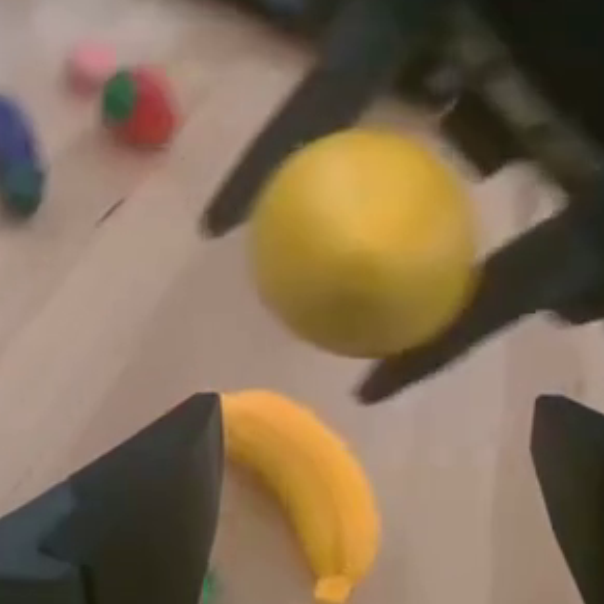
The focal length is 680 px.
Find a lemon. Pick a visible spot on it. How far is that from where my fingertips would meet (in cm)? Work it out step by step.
Where the fingertips would meet: at (365, 432), depth: about 10.9 cm
Lemon: at (362, 239), depth: about 11.3 cm
Forward = object depth - fingertip depth = 11.3 - 10.9 = 0.4 cm
Right of the fingertips: about 0.0 cm
Down from the fingertips: about -3.2 cm
Total distance = sqrt(forward^2 + right^2 + down^2) = sqrt(0.4^2 + 0.0^2 + (-3.2)^2) = 3.2 cm
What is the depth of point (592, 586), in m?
0.086
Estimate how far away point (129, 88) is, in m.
0.387
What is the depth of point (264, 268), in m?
0.125
